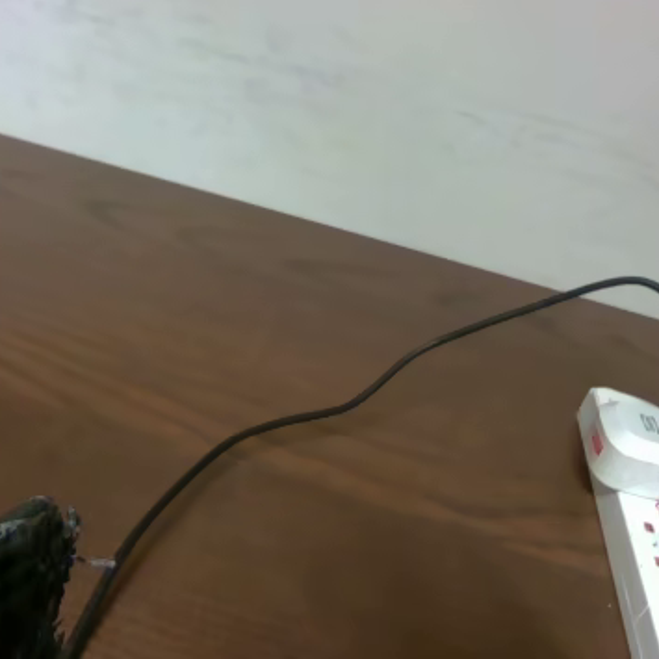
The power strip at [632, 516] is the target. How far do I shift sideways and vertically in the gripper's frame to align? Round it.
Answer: It's 15 cm to the right and 16 cm down.
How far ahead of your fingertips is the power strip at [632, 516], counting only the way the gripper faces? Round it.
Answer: Roughly 18 cm ahead of the tips.
